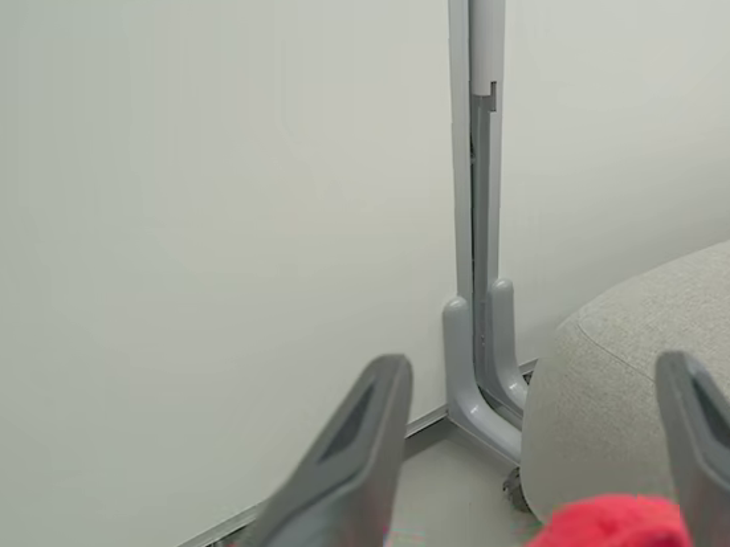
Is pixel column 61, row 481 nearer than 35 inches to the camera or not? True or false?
True.

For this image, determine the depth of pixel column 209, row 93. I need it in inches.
23.9 inches.

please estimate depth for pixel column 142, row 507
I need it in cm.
70.7 centimeters.

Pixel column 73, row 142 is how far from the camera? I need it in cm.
57.1 centimeters.

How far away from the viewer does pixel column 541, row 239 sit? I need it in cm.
88.2 centimeters.

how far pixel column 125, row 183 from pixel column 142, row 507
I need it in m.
0.326 meters.

